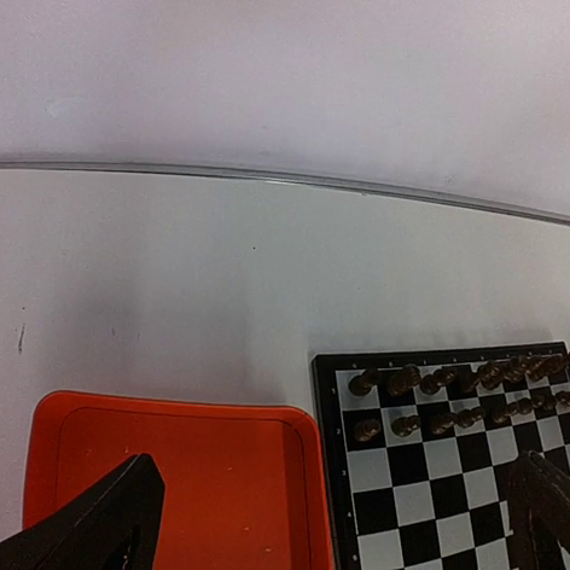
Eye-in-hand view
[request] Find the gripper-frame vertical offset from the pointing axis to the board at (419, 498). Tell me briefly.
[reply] A correction of 0.186 meters down.
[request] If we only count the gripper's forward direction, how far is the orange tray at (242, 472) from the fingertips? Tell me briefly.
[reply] About 0.119 meters along the axis.
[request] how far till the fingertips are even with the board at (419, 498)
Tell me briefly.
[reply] Still 0.117 meters.
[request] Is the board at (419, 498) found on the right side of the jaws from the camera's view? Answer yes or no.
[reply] Yes
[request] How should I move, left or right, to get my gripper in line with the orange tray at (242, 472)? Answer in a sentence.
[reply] It's left for the orange tray at (242, 472).
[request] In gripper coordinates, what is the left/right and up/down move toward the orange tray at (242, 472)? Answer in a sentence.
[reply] It's 0.066 meters left and 0.156 meters down in the gripper's frame.
